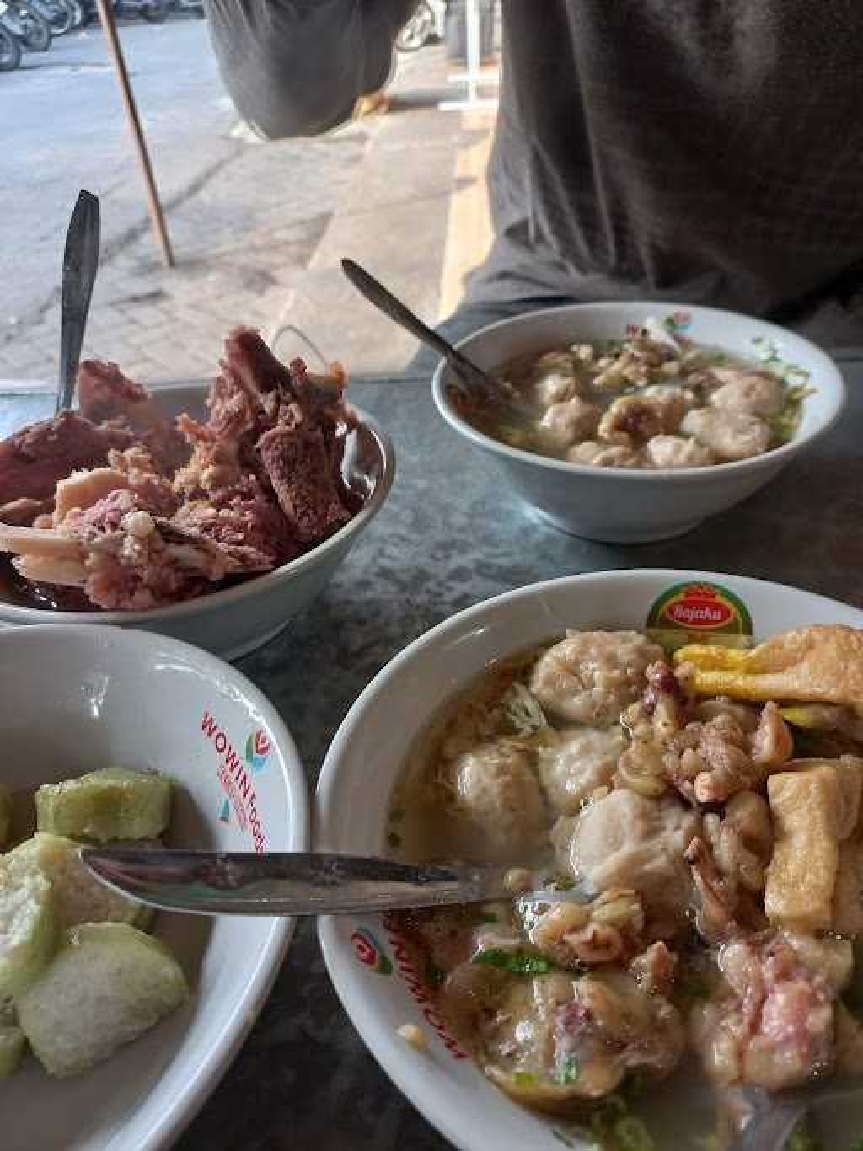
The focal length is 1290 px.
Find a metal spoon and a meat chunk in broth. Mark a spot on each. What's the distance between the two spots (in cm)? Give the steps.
Metal spoon: at (294, 883), depth: about 35.4 cm
Meat chunk in broth: at (562, 1032), depth: about 35.3 cm
Offset in the image plane: about 8.4 cm
Depth offset = 35.4 - 35.3 = 0.1 cm
Total distance = sqrt(offset in the image plane^2 + depth offset^2) = sqrt(8.4^2 + 0.1^2) = 8.4 cm
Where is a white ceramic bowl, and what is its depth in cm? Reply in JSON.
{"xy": [639, 487], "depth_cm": 50.0}
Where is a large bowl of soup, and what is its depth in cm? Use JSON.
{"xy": [643, 413], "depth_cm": 58.8}
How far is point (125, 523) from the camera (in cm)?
44.6
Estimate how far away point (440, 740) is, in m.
0.426
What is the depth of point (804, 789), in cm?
38.3
